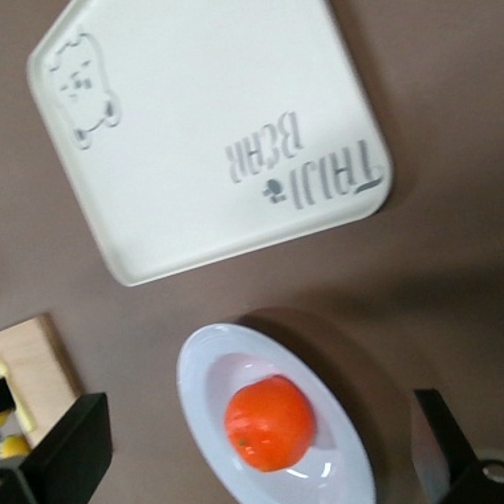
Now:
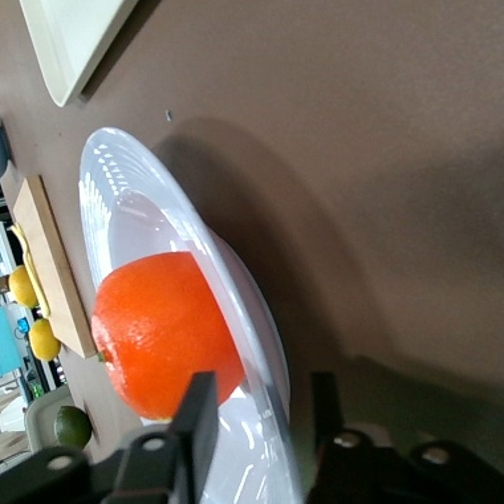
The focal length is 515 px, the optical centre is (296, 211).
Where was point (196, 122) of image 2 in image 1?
[271, 312]
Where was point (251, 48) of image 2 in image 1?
[315, 290]
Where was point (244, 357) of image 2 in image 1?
[340, 427]
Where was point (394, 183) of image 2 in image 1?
[394, 350]
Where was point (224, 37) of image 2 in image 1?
[296, 281]
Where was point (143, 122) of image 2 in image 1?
[218, 303]
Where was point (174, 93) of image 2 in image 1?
[252, 295]
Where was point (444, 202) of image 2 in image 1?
[415, 357]
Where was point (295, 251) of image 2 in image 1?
[342, 374]
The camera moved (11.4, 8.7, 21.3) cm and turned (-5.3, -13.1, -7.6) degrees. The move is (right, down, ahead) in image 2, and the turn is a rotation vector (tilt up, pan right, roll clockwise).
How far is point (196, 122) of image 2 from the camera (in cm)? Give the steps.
In image 1: (271, 312)
Lens distortion: small
Without the rotation = (271, 312) rotated by (5.3, 13.1, 7.6) degrees = (379, 268)
Parallax in x = 379 - 196 = 183 px
Pixels from centre = 379 - 296 = 83 px
Depth = (focal length * move right - pixels from centre * move ahead) / parallax = (515 * 11.4 - 83 * 21.3) / 183 = (5871 - 1767.9) / 183 = 4103.1 / 183 = 22.4 cm
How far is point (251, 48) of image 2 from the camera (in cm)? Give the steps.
In image 1: (315, 290)
Lens distortion: small
Without the rotation = (315, 290) rotated by (5.3, 13.1, 7.6) degrees = (427, 253)
Parallax in y = 253 - 48 = 205 px
Pixels from centre = 253 - 211 = 42 px
Depth = (focal length * move down - pixels from centre * move ahead) / parallax = (515 * 8.7 - 42 * 21.3) / 205 = (4480.5 - 894.6) / 205 = 3585.9 / 205 = 17.5 cm
